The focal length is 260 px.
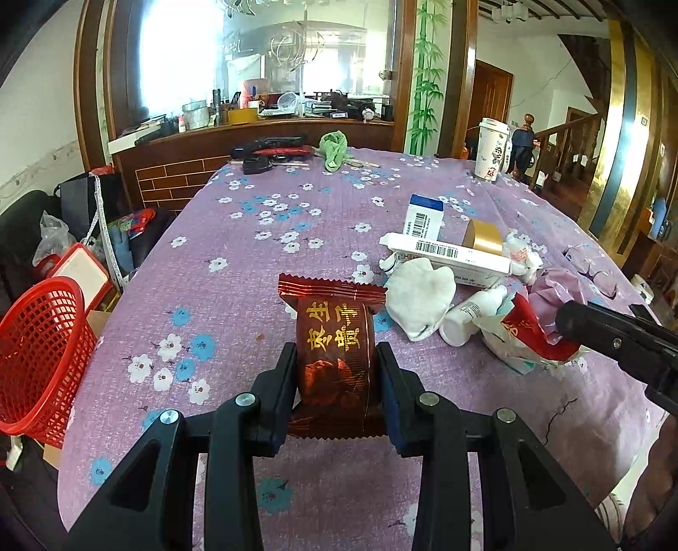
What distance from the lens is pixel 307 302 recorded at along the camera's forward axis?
10.9cm

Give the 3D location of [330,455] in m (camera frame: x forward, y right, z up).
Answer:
(0.136, -0.005, -0.107)

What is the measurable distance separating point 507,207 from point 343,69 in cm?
90.9

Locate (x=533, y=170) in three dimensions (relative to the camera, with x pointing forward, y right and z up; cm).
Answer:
(237.6, 246.8, 141.9)

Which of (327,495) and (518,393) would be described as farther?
(518,393)

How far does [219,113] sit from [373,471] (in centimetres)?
112.9

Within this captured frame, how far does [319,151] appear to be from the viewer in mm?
608

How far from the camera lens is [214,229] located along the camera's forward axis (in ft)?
1.075

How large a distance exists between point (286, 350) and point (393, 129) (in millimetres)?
943

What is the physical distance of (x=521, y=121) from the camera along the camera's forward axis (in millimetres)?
3045

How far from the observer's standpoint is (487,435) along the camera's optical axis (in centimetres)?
6.0

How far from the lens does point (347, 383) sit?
0.095 meters

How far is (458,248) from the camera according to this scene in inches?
8.00

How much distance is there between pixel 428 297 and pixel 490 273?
68mm

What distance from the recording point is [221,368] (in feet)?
0.578

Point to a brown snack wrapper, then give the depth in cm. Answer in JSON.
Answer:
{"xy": [334, 339], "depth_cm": 10.0}

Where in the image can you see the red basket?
(40, 352)

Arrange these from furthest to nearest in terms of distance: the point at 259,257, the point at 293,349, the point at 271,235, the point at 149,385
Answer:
the point at 271,235 → the point at 259,257 → the point at 149,385 → the point at 293,349

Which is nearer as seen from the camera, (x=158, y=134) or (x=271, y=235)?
(x=271, y=235)
